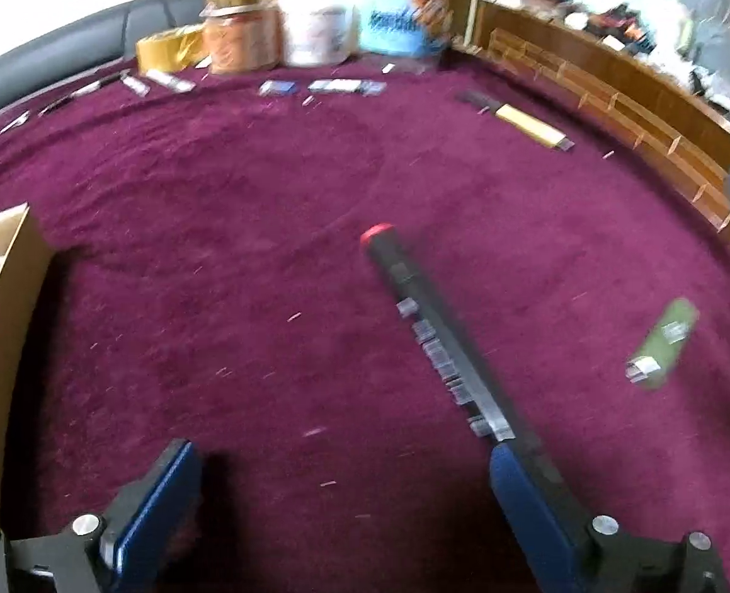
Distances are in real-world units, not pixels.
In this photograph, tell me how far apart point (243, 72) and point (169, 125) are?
0.14 m

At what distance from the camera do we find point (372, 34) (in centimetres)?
36.3

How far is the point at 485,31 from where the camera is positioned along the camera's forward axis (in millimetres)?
1114

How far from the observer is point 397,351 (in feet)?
0.49

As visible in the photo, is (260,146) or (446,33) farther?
(446,33)

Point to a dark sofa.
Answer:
(45, 70)

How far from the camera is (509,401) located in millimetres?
130

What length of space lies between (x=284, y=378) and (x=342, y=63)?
0.40 metres

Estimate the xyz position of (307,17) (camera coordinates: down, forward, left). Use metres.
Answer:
(-0.307, 0.338, 0.056)

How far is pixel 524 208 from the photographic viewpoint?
0.23 meters

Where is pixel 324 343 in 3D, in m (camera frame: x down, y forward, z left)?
(0.018, 0.148, 0.016)

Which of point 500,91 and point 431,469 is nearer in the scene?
point 431,469

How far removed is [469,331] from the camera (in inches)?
6.25

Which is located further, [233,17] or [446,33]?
[446,33]

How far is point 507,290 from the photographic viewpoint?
0.18m

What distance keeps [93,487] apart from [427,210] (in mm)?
206

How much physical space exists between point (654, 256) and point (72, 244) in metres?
0.38

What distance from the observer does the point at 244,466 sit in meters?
0.11
